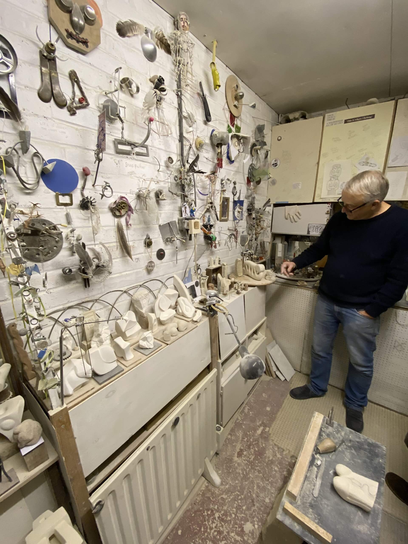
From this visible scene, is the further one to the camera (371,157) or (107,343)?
(371,157)

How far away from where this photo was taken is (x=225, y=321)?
137 cm

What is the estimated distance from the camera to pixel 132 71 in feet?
3.39

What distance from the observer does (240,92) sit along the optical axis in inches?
67.4

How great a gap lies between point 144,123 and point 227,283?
1.07m

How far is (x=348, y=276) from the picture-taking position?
59.2 inches

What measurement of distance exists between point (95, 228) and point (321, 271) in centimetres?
207

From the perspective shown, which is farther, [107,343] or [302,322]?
[302,322]

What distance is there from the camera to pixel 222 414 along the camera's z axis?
4.73 feet

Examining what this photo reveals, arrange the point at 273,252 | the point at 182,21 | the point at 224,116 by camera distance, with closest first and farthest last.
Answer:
the point at 182,21, the point at 224,116, the point at 273,252

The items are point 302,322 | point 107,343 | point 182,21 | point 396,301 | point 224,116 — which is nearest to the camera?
point 107,343

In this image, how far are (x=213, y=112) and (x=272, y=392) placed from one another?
2.27m

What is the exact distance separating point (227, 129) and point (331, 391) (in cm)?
236

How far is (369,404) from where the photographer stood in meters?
1.85

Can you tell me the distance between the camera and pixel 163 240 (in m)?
1.29

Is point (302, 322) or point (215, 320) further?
point (302, 322)

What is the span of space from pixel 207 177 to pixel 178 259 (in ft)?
2.08

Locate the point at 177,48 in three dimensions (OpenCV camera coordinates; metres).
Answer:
(-0.14, -1.19, 1.19)

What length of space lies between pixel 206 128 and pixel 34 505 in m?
2.02

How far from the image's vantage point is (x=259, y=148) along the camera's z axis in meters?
2.04

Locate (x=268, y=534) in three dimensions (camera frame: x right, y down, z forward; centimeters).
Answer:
(30, 122, 103)

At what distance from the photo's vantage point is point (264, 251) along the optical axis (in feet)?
8.17

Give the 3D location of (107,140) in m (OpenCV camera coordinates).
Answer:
(-0.42, -0.58, 0.98)
